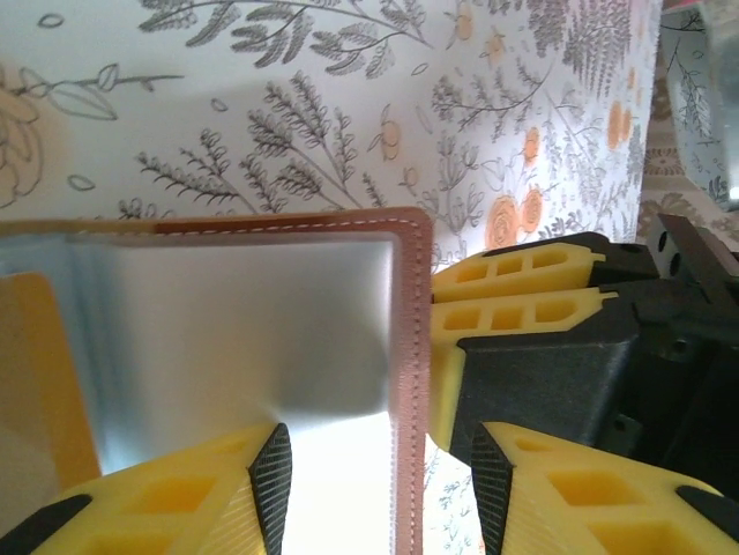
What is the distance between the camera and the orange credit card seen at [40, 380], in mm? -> 87 millimeters
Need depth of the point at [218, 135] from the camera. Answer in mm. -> 113 millimeters
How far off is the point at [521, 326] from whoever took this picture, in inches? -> 4.3 inches
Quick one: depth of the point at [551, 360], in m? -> 0.099 meters
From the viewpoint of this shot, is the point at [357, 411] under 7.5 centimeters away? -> no
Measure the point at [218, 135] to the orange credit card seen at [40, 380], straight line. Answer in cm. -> 6.7 centimeters
